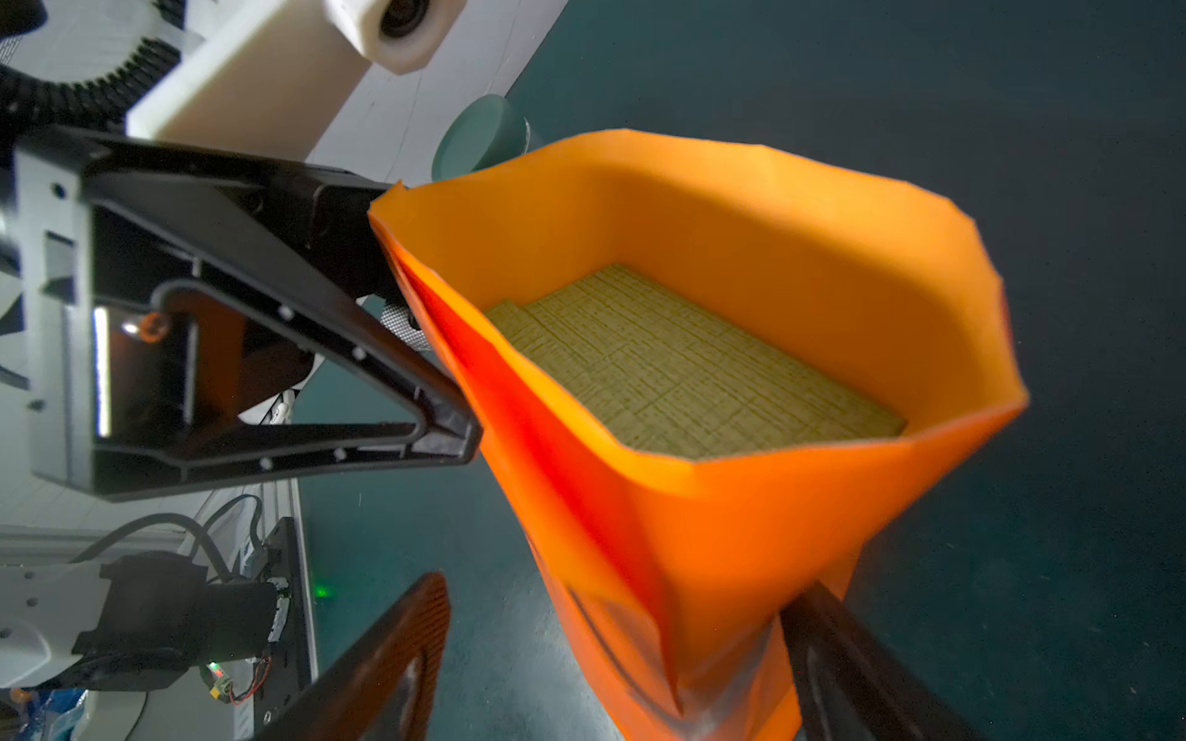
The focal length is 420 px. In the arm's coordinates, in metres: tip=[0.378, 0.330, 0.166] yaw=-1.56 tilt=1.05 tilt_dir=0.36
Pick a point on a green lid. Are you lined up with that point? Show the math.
Green lid: at (500, 127)
Spot straight below the gripper: (756, 603)
Error right in the picture ≈ -0.104 m
Error up in the picture ≈ 0.278 m
Picture right, in the arm's axes = (cos(yaw), sin(yaw)) = (cos(-1.56), sin(-1.56)) = (0.011, -1.000)
Picture up, in the arm's axes = (-sin(yaw), cos(yaw)) = (1.000, 0.011)
Move = error right × picture right + error up × picture up = -0.104 × (0.011, -1.000) + 0.278 × (1.000, 0.011) = (0.277, 0.107) m
Goal = tip + move = (0.378, 0.330) + (0.277, 0.107) = (0.655, 0.437) m
Length of the move = √(0.277² + 0.107²) = 0.297 m
Lined up (within 0.02 m)? 0.297 ≥ 0.02, so no
